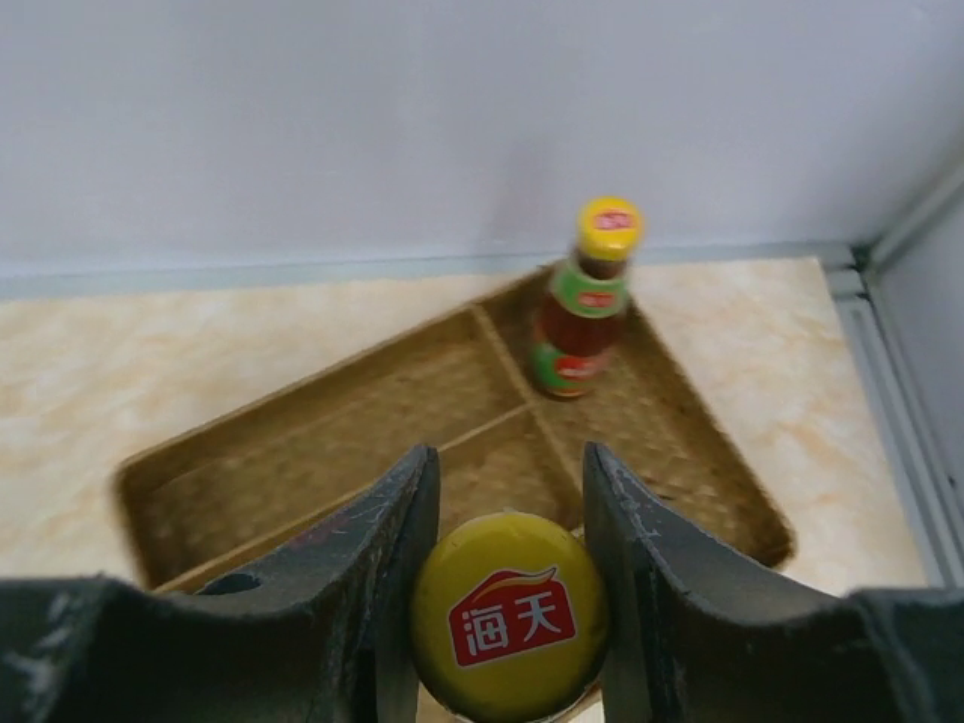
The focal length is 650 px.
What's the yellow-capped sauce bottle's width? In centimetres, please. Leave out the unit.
4.7

